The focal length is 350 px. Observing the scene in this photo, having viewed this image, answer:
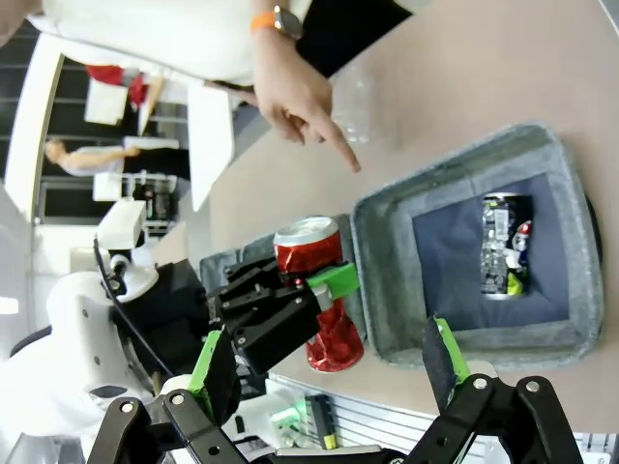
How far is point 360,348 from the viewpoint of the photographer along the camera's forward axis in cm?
29.6

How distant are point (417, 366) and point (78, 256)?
6348mm

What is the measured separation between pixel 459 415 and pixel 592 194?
33.3cm

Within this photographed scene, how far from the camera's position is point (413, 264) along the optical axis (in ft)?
1.559

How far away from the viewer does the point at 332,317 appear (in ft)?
0.917

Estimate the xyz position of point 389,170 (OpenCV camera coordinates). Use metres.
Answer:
(0.125, -0.109, 0.526)

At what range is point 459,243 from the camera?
1.364 ft

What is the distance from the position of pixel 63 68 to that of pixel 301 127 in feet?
24.481

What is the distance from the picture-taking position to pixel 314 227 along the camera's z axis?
26.7 centimetres

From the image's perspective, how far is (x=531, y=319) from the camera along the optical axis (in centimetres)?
33.2

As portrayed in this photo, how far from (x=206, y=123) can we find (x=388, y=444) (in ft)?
5.372

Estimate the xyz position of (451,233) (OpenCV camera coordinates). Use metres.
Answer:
(0.183, -0.010, 0.427)

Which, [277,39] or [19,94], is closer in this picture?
[277,39]

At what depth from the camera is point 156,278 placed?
0.782ft

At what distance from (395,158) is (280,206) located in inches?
13.60

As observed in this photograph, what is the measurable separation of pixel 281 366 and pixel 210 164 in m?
1.153

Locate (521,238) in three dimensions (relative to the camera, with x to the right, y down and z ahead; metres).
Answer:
(0.224, -0.004, 0.323)

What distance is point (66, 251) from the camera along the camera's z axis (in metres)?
5.119

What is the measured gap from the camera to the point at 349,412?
81.6 centimetres

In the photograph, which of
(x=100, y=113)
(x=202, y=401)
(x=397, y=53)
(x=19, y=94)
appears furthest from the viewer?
(x=100, y=113)

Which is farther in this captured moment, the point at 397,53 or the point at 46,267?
the point at 46,267

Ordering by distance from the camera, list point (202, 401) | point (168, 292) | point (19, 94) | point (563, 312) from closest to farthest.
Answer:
point (202, 401) → point (168, 292) → point (563, 312) → point (19, 94)

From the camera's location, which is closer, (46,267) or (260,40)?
(260,40)
